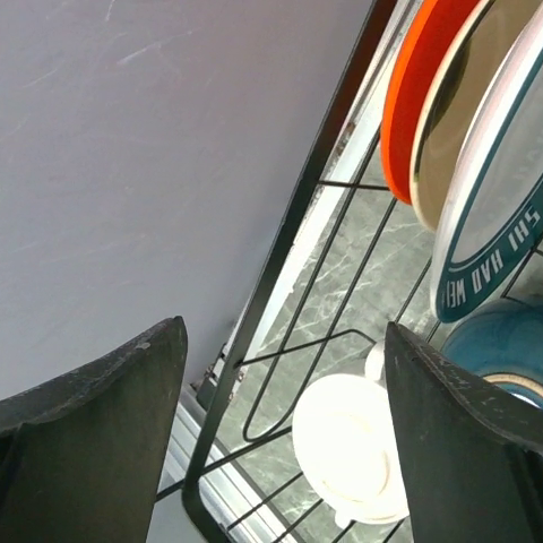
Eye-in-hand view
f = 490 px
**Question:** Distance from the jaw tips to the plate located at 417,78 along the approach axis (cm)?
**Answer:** About 11.4 cm.

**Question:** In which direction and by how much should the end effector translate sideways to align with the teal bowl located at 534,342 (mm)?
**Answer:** Right by 125 mm.

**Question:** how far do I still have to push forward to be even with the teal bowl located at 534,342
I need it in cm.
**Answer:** About 5.3 cm.

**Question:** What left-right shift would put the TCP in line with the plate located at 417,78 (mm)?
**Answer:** Right by 53 mm.

